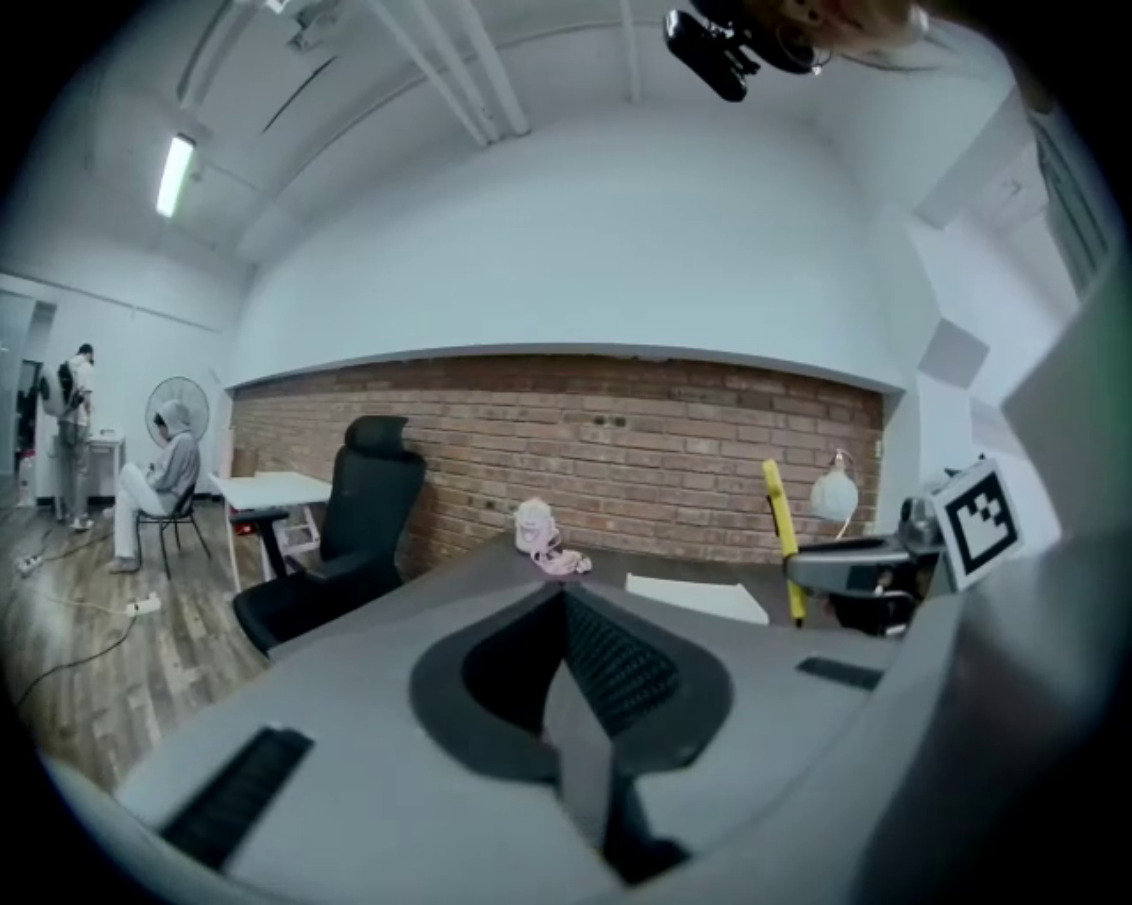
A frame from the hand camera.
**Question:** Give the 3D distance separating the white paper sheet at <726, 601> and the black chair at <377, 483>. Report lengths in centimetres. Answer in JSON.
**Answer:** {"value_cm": 117.7}

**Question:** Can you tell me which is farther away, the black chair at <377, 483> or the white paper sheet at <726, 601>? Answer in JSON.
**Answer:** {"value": "black chair"}

